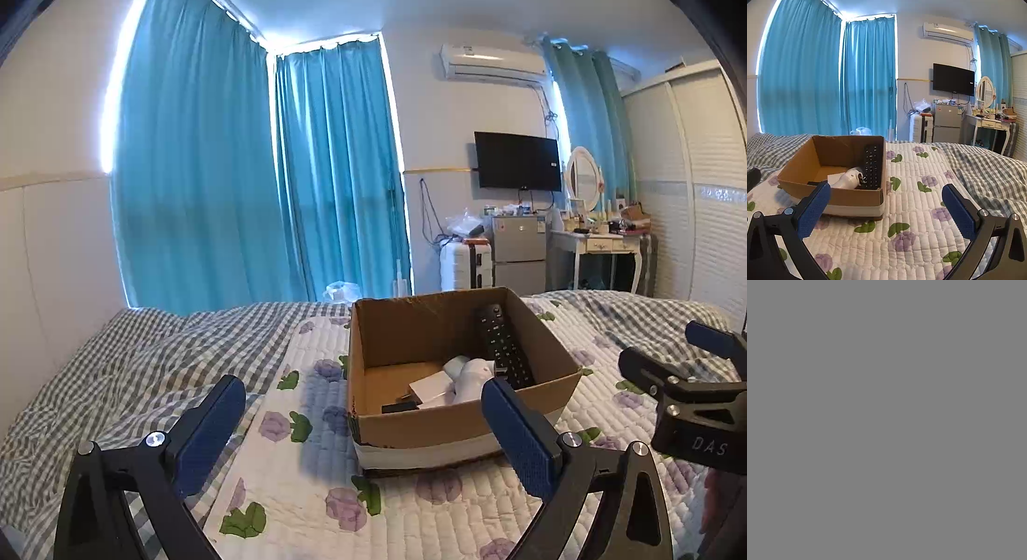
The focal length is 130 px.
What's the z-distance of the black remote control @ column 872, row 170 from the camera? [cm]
31.5 cm
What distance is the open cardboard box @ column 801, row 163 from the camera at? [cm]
28.9 cm
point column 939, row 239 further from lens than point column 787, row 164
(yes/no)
No
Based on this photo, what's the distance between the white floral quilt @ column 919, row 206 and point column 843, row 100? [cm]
219.5 cm
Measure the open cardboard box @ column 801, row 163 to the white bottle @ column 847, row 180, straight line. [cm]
13.7 cm
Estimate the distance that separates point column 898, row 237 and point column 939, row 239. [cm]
7.7 cm
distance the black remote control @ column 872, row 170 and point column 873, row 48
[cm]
228.1 cm
